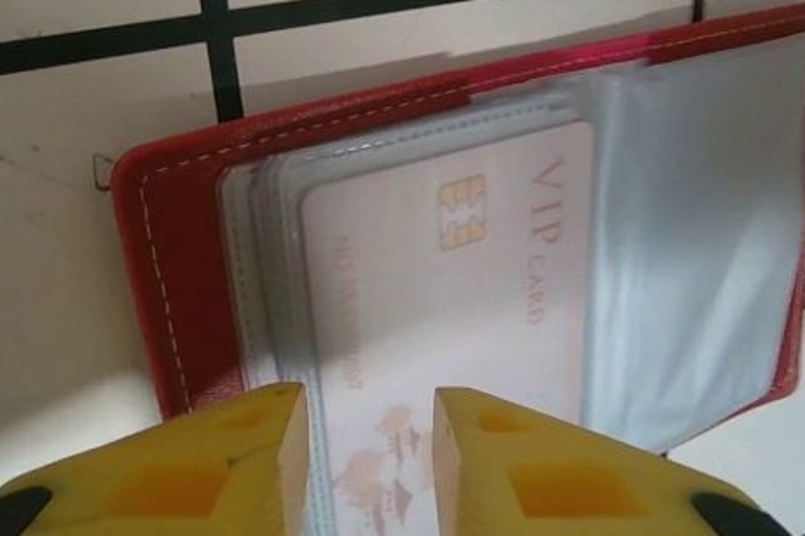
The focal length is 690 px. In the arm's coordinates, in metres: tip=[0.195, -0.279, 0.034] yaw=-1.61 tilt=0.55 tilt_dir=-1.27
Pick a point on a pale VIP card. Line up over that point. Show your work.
Pale VIP card: at (470, 287)
Going straight down, the gripper lands at: (338, 382)
Error right in the picture ~ 0.021 m
Error up in the picture ~ 0.011 m
Picture right, in the arm's axes = (cos(yaw), sin(yaw)) = (cos(-1.61), sin(-1.61)) = (-0.039, -0.999)
Picture up, in the arm's axes = (-sin(yaw), cos(yaw)) = (0.999, -0.039)
Move = error right * picture right + error up * picture up = 0.021 * (-0.039, -0.999) + 0.011 * (0.999, -0.039) = (0.010, -0.021) m
New position = tip + move = (0.195, -0.279) + (0.010, -0.021) = (0.205, -0.300) m
Length of the move = sqrt(0.010**2 + (-0.021)**2) = 0.023 m
Lined up to begin with (within 0.02 m)? 0.023 >= 0.02, so no
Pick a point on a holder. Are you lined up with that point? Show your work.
Holder: at (184, 269)
Going straight down, the gripper lands at: (338, 382)
Error right in the picture ~ -0.020 m
Error up in the picture ~ 0.019 m
Picture right, in the arm's axes = (cos(yaw), sin(yaw)) = (cos(-1.61), sin(-1.61)) = (-0.039, -0.999)
Picture up, in the arm's axes = (-sin(yaw), cos(yaw)) = (0.999, -0.039)
Move = error right * picture right + error up * picture up = -0.020 * (-0.039, -0.999) + 0.019 * (0.999, -0.039) = (0.020, 0.019) m
New position = tip + move = (0.195, -0.279) + (0.020, 0.019) = (0.215, -0.260) m
Length of the move = sqrt(0.020**2 + 0.019**2) = 0.028 m
Lined up (within 0.02 m)? 0.028 >= 0.02, so no
